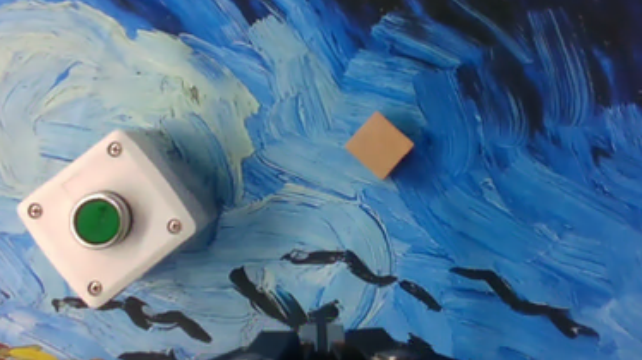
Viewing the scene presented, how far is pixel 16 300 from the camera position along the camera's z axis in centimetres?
49.3

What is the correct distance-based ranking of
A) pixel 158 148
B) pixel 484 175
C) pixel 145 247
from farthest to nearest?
1. pixel 484 175
2. pixel 158 148
3. pixel 145 247

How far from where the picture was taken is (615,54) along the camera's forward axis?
46.9 cm

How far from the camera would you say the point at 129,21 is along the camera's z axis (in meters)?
0.477

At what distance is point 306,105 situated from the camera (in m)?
0.478

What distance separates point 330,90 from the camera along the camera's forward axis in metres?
0.477

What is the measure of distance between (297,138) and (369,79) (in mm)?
57

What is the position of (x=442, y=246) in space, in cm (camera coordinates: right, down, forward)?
(7.5, 4.1, 48.0)

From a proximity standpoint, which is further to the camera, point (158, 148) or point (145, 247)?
point (158, 148)

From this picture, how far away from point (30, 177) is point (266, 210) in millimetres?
148

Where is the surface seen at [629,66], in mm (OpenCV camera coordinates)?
(189, -70, 469)

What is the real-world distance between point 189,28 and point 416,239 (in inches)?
7.55

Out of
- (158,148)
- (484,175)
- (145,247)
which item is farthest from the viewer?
(484,175)

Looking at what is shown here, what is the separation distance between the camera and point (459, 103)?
47.4 centimetres

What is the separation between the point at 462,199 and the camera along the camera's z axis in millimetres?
478

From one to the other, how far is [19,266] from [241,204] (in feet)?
0.467

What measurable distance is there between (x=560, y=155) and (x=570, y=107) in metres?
0.030

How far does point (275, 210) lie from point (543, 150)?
0.555 ft

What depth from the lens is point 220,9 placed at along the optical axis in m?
0.476

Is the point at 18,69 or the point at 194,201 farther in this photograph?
the point at 18,69

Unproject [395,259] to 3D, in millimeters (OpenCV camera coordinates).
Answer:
(46, 49, 482)

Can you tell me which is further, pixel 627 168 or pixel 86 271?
pixel 627 168

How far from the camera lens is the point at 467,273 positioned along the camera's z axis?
18.93 inches
